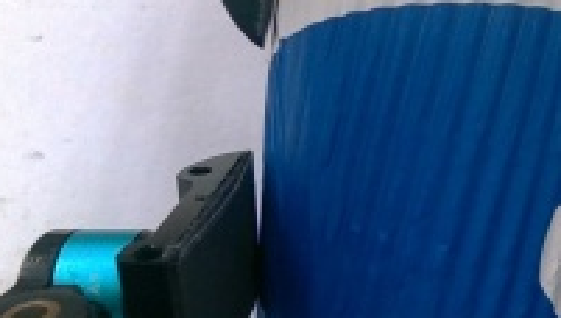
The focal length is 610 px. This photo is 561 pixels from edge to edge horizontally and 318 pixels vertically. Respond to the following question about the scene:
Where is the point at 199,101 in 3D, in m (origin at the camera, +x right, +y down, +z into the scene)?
(-0.028, -0.021, 0.229)

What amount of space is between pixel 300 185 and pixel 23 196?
0.15 meters

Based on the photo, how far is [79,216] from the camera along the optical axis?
203 mm

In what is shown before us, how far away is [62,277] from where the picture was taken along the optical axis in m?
0.08

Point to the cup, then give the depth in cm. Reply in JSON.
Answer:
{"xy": [442, 221], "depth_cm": 6.6}

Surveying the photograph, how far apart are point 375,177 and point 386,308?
15 millimetres

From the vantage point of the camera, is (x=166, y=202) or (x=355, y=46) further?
(x=166, y=202)

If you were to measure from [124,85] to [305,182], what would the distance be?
0.17 metres

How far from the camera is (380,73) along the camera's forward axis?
0.07 m

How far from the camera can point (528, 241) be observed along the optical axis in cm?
6.6

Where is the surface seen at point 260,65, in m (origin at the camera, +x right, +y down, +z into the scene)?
(-0.006, -0.036, 0.239)

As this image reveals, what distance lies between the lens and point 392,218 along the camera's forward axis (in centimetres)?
6.8

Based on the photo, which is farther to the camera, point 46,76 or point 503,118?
point 46,76

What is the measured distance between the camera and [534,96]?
6.6cm

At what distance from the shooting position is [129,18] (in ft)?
0.83

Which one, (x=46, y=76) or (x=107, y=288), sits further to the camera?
(x=46, y=76)

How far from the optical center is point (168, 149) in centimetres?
21.7
